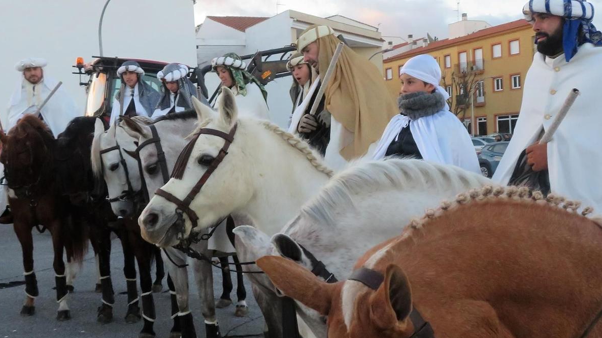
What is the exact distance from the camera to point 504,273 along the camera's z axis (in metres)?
1.49

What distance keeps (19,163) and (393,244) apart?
5547 millimetres

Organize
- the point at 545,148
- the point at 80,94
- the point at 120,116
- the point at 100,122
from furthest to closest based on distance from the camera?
the point at 80,94 > the point at 100,122 > the point at 120,116 > the point at 545,148

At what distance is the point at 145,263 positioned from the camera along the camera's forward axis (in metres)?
5.85

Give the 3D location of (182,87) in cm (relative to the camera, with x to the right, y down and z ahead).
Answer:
(-159, -110, 831)

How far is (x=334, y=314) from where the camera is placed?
1.42 m

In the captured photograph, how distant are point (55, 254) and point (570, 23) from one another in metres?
5.54

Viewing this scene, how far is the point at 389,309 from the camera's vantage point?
126 centimetres

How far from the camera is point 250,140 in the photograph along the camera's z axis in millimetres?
3576

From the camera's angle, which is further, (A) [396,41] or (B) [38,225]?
(A) [396,41]

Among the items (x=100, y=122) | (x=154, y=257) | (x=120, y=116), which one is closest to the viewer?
(x=120, y=116)

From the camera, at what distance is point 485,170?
20535 mm

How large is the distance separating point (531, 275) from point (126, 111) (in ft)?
24.6

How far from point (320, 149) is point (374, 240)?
2.44 m

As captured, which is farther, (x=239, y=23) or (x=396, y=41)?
(x=396, y=41)

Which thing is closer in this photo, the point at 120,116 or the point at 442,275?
the point at 442,275

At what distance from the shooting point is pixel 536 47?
10.9 feet

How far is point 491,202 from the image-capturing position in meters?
1.61

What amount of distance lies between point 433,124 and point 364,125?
26.5 inches

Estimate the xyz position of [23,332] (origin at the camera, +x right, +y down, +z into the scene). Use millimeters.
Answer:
(-2770, 1637, 6185)

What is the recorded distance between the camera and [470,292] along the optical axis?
1.45 meters

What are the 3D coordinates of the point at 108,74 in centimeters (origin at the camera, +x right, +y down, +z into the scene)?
(-317, -156, 1027)

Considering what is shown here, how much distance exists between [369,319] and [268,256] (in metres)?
0.32
